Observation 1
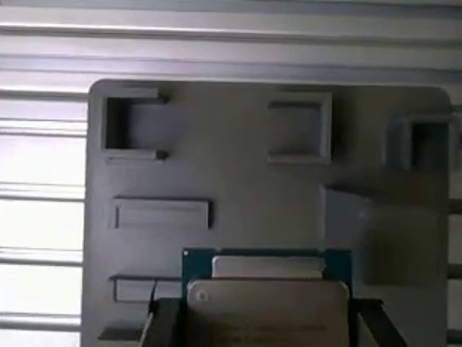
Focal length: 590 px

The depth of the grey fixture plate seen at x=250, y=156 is 14.0 in.
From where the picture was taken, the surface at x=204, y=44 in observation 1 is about 14.2 in away.
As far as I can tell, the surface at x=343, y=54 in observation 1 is 14.2 in from the camera.
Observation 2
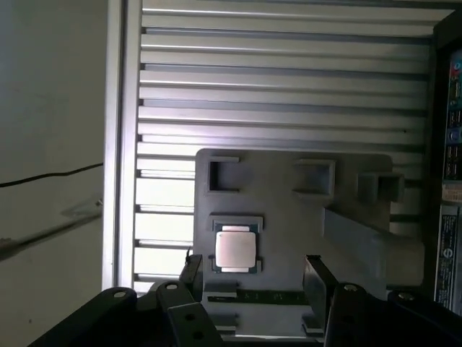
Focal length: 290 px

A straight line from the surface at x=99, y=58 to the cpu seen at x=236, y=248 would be 44.4 in long.
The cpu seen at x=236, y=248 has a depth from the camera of 11.8 in.
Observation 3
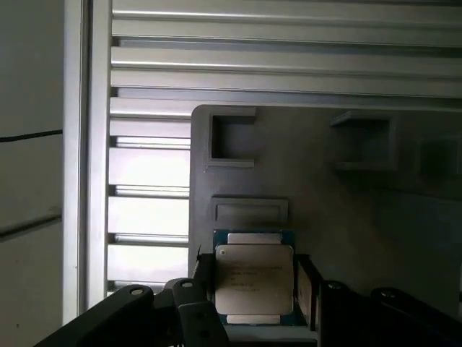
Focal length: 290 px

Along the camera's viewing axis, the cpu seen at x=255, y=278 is 6.1 in out.
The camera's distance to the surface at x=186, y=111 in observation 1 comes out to 13.9 in.
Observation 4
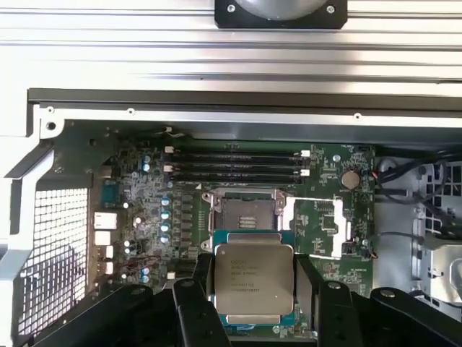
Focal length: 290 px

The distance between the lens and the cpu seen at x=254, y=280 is 6.1 in.
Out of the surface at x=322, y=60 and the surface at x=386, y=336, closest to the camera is the surface at x=386, y=336.
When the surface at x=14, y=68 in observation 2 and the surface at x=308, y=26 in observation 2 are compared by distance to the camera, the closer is the surface at x=308, y=26 in observation 2.
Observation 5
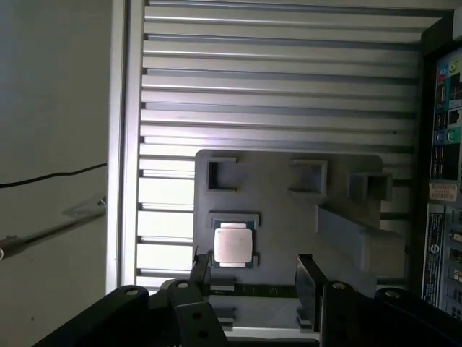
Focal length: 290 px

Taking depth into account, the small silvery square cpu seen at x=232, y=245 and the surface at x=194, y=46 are 9.2 in apart.
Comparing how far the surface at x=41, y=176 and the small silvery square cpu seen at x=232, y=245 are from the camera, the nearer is the small silvery square cpu seen at x=232, y=245.
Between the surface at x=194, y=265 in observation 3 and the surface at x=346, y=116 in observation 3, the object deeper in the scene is the surface at x=194, y=265 in observation 3.
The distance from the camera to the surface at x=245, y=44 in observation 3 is 8.9 in.
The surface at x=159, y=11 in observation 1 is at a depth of 14.2 in.
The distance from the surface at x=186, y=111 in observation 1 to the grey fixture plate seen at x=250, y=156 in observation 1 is 1.9 in.
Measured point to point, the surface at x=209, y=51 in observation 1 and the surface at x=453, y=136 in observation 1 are 5.9 in apart.
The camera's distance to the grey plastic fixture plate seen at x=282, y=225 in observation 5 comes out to 13.1 in.
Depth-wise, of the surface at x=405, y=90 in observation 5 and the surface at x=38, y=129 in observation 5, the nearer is the surface at x=405, y=90 in observation 5.
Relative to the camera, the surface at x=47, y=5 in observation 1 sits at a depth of 14.1 in.
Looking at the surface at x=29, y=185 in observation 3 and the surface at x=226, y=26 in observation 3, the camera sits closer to the surface at x=226, y=26 in observation 3.
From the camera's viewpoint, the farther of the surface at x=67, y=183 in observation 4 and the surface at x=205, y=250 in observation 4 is the surface at x=205, y=250 in observation 4.
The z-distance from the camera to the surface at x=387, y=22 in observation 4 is 6.7 in.
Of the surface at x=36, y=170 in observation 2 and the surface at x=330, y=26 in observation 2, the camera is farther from the surface at x=36, y=170 in observation 2.
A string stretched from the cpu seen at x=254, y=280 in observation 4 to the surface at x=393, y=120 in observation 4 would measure 5.0 in.
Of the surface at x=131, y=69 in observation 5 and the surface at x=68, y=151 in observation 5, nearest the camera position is the surface at x=131, y=69 in observation 5.
